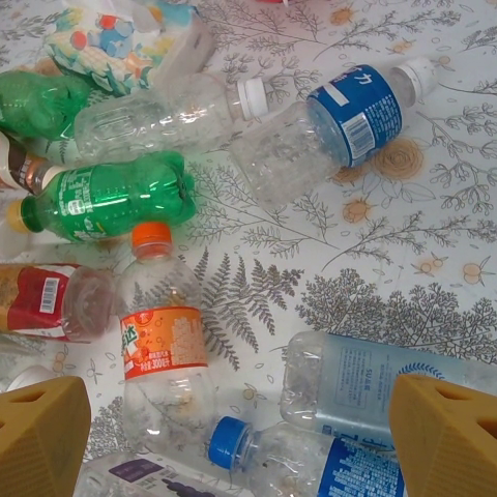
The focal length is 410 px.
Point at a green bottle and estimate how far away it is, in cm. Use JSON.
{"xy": [94, 202], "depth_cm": 31.2}
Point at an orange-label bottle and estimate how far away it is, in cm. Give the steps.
Position in the image: (164, 337)
Edges: (122, 347), (202, 333)
Size in the image = √((202 − 122)² + (347 − 333)²) = 81 px
Actual size ≈ 5.5 cm
Depth = focal length × actual size ÷ size in the image = 410 × 5.5 ÷ 81 = 27.8 cm
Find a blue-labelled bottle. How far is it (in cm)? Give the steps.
Position in the image: (329, 132)
Edges: (246, 181), (435, 69)
Size in the image = √((435 − 246)² + (181 − 69)²) = 220 px
Actual size ≈ 16.4 cm
Depth = focal length × actual size ÷ size in the image = 410 × 16.4 ÷ 220 = 30.6 cm
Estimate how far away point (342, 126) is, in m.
0.28
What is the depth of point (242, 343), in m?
0.31
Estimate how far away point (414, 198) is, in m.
0.31
